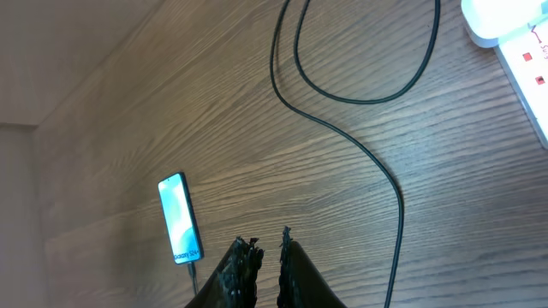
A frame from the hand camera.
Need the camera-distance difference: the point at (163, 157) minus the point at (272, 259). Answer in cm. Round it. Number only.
14
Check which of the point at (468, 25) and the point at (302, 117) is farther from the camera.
point at (302, 117)
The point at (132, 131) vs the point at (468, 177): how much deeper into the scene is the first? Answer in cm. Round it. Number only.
33
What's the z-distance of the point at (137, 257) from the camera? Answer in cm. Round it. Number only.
59
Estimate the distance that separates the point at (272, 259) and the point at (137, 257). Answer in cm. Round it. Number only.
35
